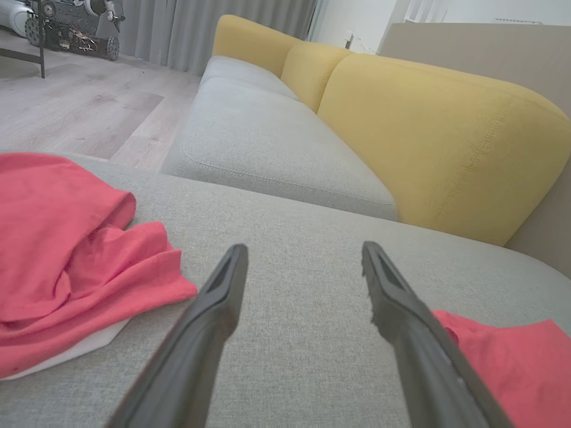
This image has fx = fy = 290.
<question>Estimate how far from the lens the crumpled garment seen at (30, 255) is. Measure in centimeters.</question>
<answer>19.5 cm or so.</answer>
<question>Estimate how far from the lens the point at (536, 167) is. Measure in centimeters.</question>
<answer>63.1 cm or so.</answer>
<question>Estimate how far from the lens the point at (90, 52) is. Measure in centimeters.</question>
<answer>260.1 cm or so.</answer>
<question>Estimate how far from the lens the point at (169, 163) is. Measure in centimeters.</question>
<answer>62.0 cm or so.</answer>
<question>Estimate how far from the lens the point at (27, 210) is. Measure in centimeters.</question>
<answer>21.4 cm or so.</answer>
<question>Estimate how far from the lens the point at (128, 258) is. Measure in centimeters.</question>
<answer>22.3 cm or so.</answer>
